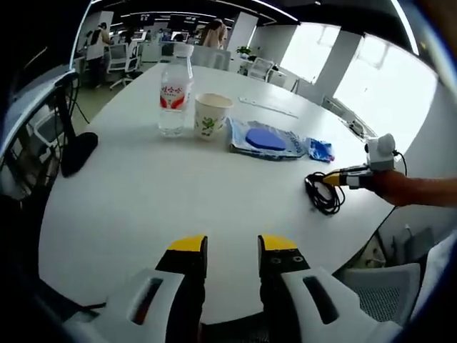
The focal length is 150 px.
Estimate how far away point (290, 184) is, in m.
0.286
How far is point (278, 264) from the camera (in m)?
0.070
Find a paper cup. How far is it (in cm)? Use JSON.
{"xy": [213, 107], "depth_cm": 23.6}
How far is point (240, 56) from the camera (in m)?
2.781
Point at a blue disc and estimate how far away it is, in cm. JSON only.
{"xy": [260, 138], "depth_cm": 34.1}
